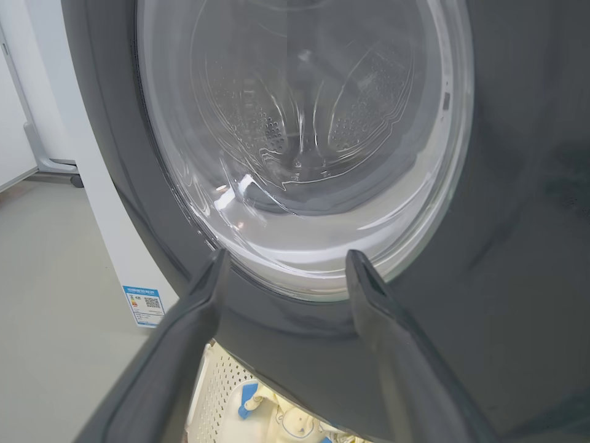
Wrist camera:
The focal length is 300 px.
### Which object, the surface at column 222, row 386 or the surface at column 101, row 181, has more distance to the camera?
the surface at column 222, row 386

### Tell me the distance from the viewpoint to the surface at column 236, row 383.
~50 centimeters

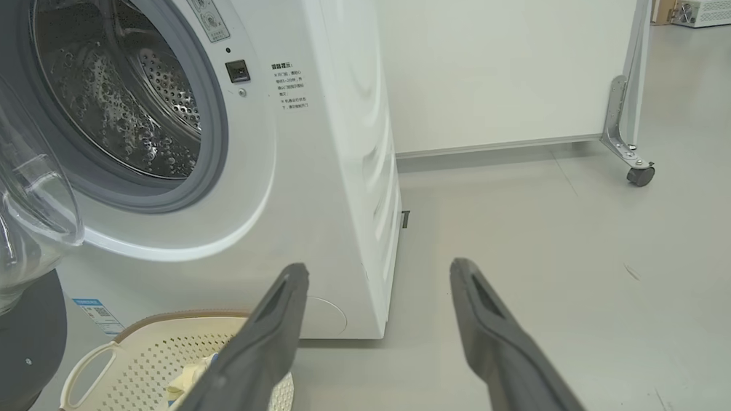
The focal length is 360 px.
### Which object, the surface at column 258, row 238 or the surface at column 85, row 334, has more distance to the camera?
the surface at column 85, row 334

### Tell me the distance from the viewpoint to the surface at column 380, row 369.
~59 centimeters

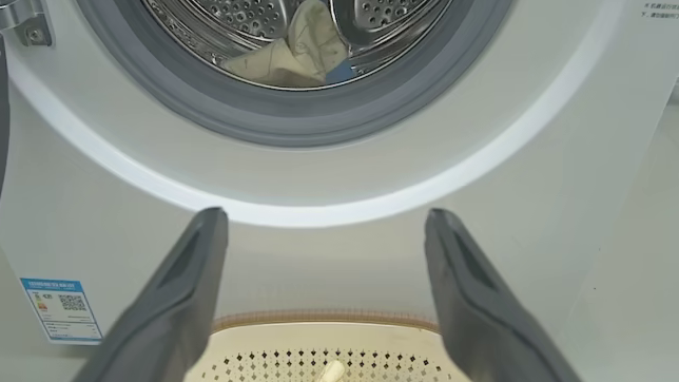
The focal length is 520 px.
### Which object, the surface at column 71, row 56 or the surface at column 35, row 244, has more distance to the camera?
the surface at column 35, row 244

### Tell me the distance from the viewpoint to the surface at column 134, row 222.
~48 centimeters

